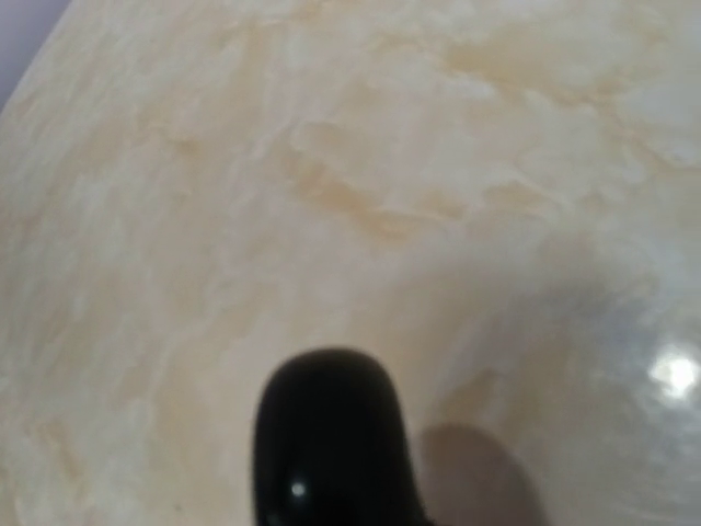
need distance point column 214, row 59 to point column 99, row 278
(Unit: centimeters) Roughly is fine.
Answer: about 11 cm
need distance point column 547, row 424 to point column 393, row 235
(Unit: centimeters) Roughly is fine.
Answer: about 6 cm
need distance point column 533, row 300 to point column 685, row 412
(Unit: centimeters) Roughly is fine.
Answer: about 4 cm
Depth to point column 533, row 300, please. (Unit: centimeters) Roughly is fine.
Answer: about 11 cm
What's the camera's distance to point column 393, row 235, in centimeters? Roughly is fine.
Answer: about 14 cm
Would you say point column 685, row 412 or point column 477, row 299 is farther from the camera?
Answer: point column 477, row 299
